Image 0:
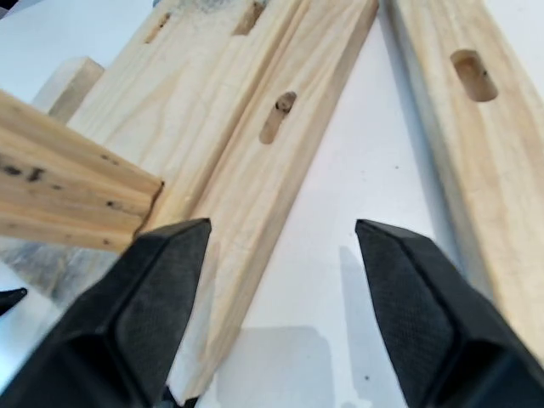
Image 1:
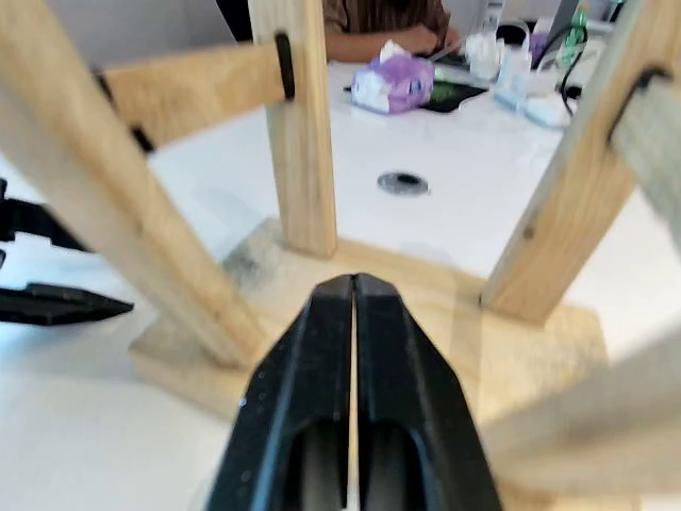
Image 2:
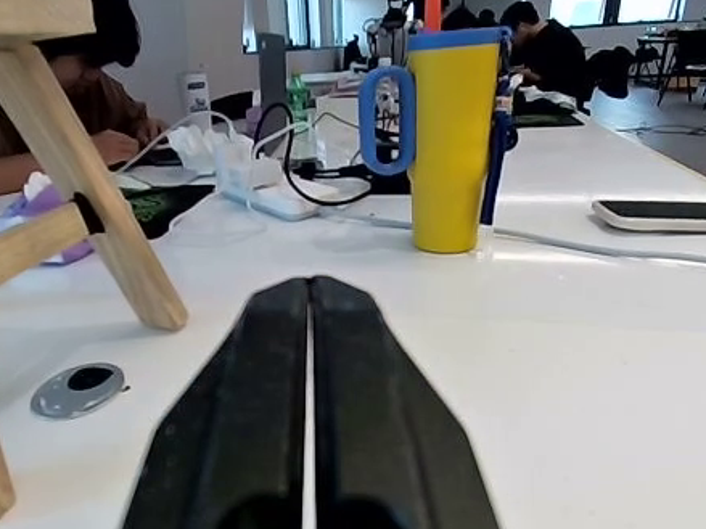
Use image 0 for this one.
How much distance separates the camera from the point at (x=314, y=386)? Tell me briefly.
The depth is 10.4 centimeters.

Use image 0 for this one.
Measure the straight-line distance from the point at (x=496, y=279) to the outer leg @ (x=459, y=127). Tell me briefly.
roughly 6.3 centimeters

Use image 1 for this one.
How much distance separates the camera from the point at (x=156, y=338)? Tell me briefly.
The depth is 17.8 centimeters.

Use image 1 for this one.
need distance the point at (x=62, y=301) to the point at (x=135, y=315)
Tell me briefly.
Around 3.9 centimeters, point to point.

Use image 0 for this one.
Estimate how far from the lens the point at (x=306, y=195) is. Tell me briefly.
Estimated at 13.4 centimeters.

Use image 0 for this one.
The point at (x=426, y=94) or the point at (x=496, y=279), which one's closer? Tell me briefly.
The point at (x=496, y=279) is closer to the camera.

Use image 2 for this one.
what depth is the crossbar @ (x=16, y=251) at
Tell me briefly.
24.0 centimeters or so.

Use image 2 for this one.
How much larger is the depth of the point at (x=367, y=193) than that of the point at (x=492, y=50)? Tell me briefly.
28.4 centimeters behind.

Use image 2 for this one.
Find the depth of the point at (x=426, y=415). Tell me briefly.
About 6.5 centimeters from the camera.

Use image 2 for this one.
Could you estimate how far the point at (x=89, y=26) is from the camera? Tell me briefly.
I'd say 27.4 centimeters.

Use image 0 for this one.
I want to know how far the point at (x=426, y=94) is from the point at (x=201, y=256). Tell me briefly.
Around 12.5 centimeters.

